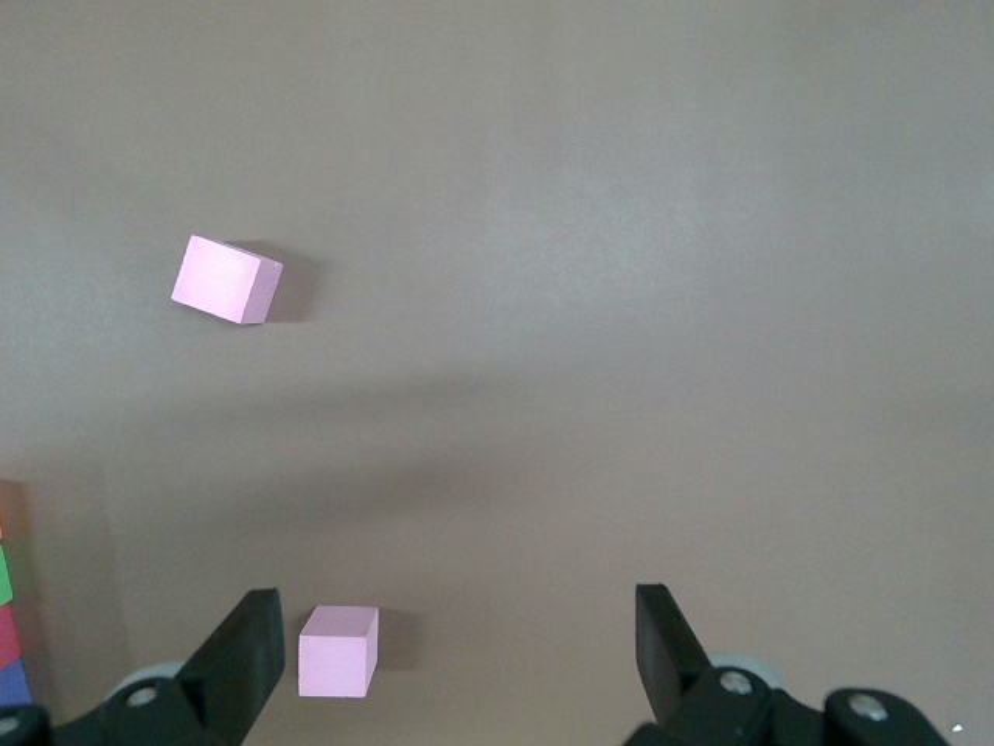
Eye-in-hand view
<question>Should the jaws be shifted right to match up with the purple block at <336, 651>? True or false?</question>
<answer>false</answer>
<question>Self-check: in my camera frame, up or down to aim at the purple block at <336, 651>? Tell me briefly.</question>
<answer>Shift down, then it points at the purple block at <336, 651>.</answer>
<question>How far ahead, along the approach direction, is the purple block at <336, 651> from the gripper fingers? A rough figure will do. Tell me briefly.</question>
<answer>About 14 in.</answer>
